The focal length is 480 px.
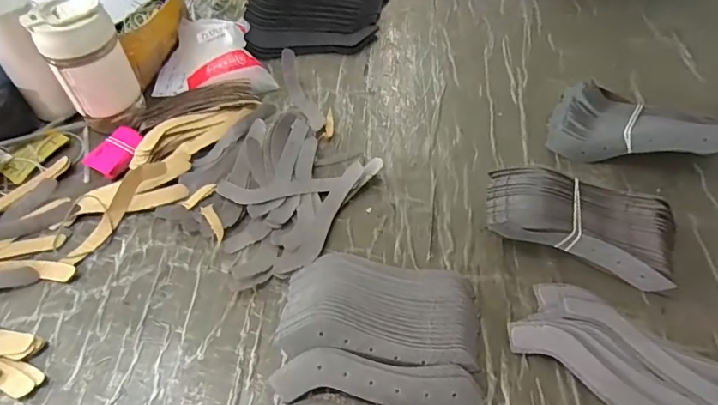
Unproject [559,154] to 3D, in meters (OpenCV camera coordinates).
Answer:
(0.231, -0.056, 0.565)

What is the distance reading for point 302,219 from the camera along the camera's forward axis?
0.509m

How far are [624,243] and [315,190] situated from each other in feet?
1.022

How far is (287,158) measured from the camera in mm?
555

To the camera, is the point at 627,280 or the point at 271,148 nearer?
the point at 627,280

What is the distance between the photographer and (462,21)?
74.0cm

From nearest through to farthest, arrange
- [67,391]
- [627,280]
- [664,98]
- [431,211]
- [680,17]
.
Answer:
[67,391]
[627,280]
[431,211]
[664,98]
[680,17]

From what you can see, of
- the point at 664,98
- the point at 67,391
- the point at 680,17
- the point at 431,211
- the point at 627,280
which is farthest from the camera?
the point at 680,17

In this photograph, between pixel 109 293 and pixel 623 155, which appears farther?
pixel 623 155

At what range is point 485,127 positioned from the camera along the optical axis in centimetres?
60.0

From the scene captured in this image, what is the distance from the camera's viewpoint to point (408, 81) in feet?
2.158

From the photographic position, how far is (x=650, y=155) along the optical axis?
1.839ft

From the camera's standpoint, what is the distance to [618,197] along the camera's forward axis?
0.499 metres

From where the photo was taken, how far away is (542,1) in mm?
761

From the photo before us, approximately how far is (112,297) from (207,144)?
20.2 cm

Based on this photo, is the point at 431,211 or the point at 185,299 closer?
the point at 185,299

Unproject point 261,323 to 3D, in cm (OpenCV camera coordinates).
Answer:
(-9.2, 11.3, 44.8)

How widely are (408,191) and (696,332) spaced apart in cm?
29.1

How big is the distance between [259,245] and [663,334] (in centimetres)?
38.2

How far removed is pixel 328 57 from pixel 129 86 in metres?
0.271

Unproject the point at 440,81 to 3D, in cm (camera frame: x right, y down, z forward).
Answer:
(10.9, -16.4, 65.3)

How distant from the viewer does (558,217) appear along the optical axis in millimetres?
472

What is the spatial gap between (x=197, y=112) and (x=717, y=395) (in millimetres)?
583
